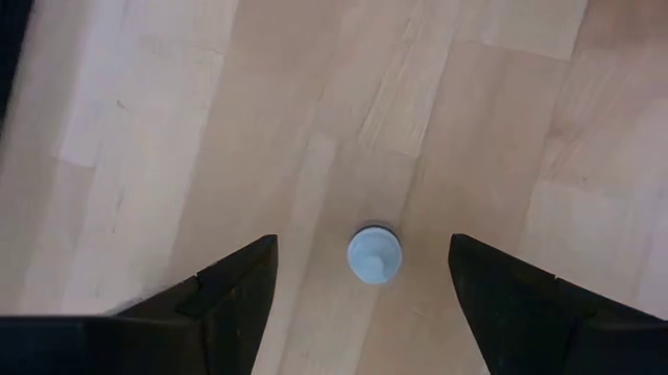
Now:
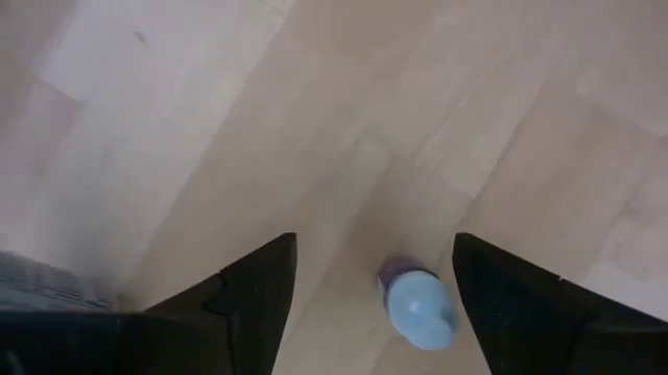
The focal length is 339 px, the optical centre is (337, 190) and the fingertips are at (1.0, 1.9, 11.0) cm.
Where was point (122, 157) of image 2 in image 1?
[132, 200]
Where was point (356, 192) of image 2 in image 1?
[316, 180]
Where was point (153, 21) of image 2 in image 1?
[127, 88]
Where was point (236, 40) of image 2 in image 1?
[191, 85]
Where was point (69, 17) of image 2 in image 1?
[68, 104]
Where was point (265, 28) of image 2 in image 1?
[210, 69]
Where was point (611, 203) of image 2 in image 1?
[537, 129]
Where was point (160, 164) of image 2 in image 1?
[160, 197]
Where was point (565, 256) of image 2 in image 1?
[509, 185]
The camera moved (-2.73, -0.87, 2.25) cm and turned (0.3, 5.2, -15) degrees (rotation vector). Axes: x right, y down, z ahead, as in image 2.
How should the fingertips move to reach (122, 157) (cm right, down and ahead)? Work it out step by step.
Same point in image 1: (132, 200)
Lens distortion: small
With the camera's turn undone = (132, 200) rotated by (-0.3, -5.2, 15) degrees = (92, 142)
Shift in x = 92 - 122 = -30 px
Pixels from centre = 92 - 337 = -245 px
Depth = (focal length · move right - pixels from centre · move ahead) / shift = (339 · (-2.73) - (-245) · 2.25) / (-30) = (-925.47 - (-551.25)) / (-30) = -374.22 / (-30) = 12.5 cm
Right of the camera = (x - centre x) · depth / focal length = (122 - 337) · 12.5 / 339 = -7.9 cm
Down from the camera = (y - centre y) · depth / focal length = (157 - 190) · 12.5 / 339 = -1.2 cm
From the fingertips = (right, down, depth) - fingertips = (-7.9, -1.2, 12.5) - (1.0, 1.9, 11.0) = (-8.9, -3.1, 1.5) cm
Between the fingers? no
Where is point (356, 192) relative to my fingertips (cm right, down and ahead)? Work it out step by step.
Same point in image 1: (316, 180)
Lens distortion: small
With the camera's turn undone = (316, 180) rotated by (-0.3, -5.2, 15) degrees = (288, 172)
Shift in x = 288 - 356 = -68 px
Pixels from centre = 288 - 337 = -49 px
Depth = (focal length · move right - pixels from centre · move ahead) / shift = (339 · (-2.73) - (-49) · 2.25) / (-68) = (-925.47 - (-110.25)) / (-68) = -815.22 / (-68) = 12.0 cm
Right of the camera = (x - centre x) · depth / focal length = (356 - 337) · 12.0 / 339 = 0.7 cm
Down from the camera = (y - centre y) · depth / focal length = (192 - 190) · 12.0 / 339 = 0.1 cm
From the fingertips = (right, down, depth) - fingertips = (0.7, 0.1, 12.0) - (1.0, 1.9, 11.0) = (-0.3, -1.8, 1.0) cm
Between the fingers? no
